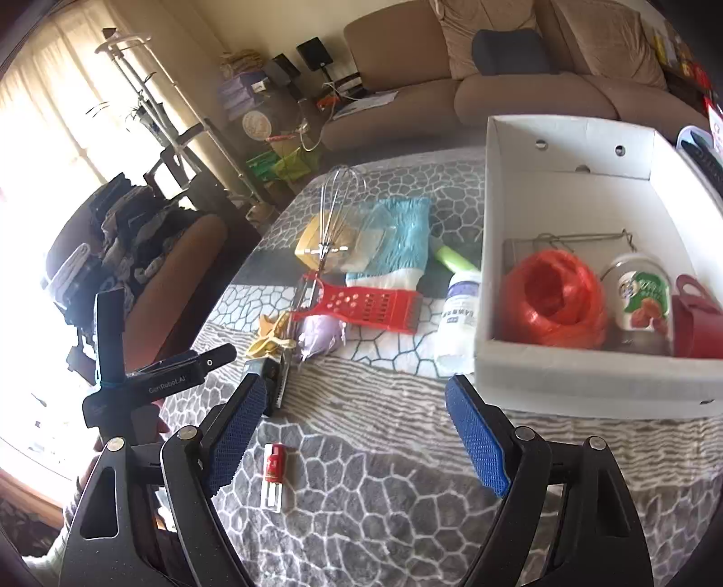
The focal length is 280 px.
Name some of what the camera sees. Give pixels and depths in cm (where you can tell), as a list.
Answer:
- green label [642, 298]
- red container [695, 323]
- wire rack [583, 239]
- grey patterned cloth [397, 496]: 20.1 cm
- white bottle [458, 316]: 23.6 cm

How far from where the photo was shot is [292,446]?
0.274m

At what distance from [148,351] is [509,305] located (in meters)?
1.005

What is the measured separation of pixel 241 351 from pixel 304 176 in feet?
4.162

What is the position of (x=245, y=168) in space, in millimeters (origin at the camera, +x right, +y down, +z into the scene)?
(-586, -701, 1286)

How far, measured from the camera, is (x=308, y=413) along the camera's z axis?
293 mm

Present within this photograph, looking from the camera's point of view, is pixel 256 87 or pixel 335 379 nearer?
pixel 335 379

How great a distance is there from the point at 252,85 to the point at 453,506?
2.142 m

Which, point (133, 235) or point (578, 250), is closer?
point (578, 250)

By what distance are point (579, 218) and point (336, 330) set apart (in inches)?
14.17

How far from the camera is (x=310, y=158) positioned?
51.34 inches

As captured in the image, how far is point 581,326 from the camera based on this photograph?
0.133 meters

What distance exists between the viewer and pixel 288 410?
306 millimetres

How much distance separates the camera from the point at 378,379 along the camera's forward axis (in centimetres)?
28.4

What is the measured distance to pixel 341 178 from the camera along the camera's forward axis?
63.0cm

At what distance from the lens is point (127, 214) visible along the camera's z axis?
80.3 cm

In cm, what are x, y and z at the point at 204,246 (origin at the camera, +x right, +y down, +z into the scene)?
(-56.1, -19.8, 91.7)

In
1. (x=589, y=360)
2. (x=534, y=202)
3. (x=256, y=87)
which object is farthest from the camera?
(x=256, y=87)
